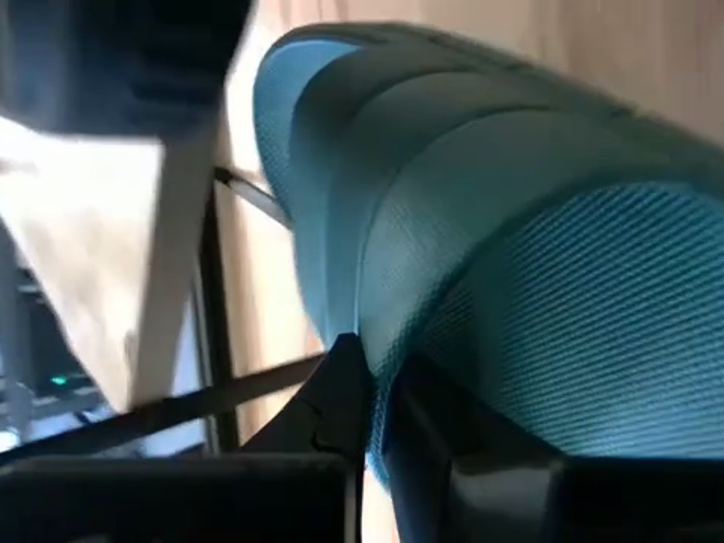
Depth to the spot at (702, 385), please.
Roughly 10.4 centimetres
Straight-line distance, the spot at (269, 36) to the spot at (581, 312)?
Roughly 25.1 centimetres
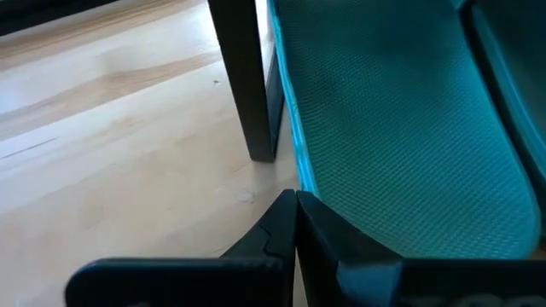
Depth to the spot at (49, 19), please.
Roughly 18.8 centimetres
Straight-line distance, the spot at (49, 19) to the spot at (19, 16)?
Roughly 1.5 centimetres
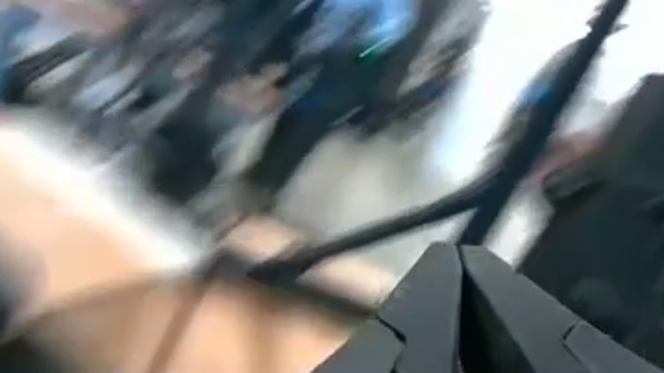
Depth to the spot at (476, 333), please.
Roughly 8.5 centimetres
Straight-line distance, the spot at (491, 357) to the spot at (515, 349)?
Roughly 1.2 centimetres
